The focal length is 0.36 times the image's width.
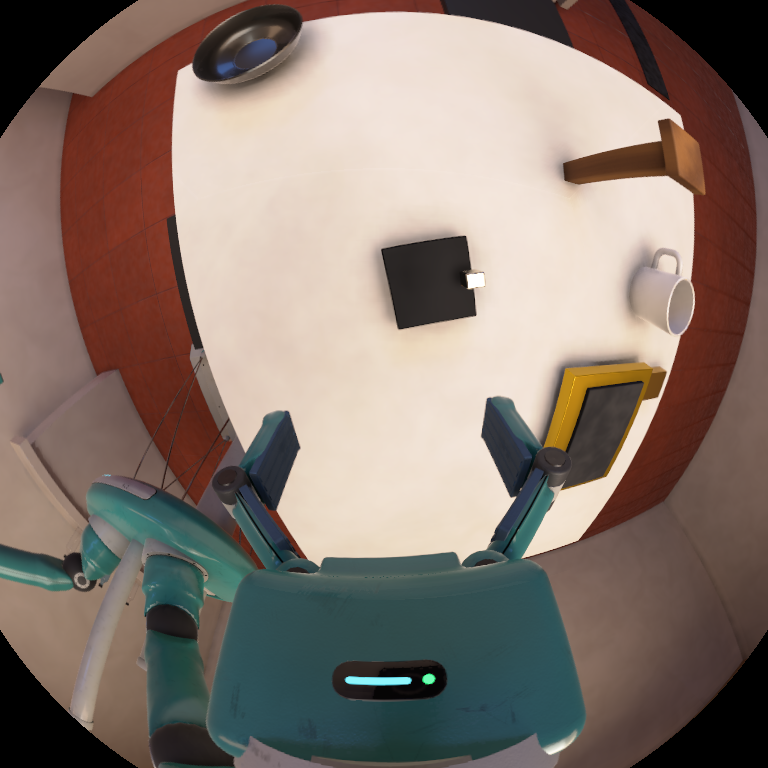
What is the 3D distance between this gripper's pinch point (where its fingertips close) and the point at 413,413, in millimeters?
253

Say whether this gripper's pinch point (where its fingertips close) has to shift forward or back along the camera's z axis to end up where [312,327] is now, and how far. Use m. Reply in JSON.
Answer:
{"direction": "forward", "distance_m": 0.186}

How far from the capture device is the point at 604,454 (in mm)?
381

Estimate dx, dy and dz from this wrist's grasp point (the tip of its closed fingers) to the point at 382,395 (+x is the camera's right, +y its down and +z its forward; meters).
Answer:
(-0.004, -0.004, 0.234)

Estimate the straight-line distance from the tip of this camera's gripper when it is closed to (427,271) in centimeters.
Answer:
19.1

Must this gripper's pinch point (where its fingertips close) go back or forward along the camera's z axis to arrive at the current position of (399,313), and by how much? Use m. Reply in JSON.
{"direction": "forward", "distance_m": 0.150}

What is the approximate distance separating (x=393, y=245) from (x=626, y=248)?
0.350 m

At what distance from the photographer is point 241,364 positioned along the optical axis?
342mm

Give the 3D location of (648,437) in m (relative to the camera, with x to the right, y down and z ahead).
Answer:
(2.279, 0.461, 1.553)

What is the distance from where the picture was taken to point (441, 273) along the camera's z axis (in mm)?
264

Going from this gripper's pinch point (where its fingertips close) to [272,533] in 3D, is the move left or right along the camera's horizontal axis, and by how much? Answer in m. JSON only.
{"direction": "left", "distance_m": 0.036}

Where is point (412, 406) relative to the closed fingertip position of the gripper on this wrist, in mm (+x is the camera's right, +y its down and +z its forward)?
(37, 11, 243)

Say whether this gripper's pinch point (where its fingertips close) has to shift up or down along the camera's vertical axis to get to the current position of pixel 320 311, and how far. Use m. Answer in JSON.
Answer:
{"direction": "up", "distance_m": 0.106}

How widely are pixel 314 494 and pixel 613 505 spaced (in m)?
3.226

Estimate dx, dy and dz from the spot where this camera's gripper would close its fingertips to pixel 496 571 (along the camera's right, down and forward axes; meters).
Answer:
(0.021, 0.019, -0.091)

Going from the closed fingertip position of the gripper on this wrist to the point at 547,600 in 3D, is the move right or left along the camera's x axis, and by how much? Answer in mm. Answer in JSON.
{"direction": "right", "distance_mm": 30}

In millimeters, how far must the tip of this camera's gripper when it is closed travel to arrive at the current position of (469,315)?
200

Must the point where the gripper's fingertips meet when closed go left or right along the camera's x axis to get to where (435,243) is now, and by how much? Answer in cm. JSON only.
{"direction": "right", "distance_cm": 4.9}

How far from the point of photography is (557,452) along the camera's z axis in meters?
0.086

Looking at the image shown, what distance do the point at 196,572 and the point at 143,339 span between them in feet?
4.482
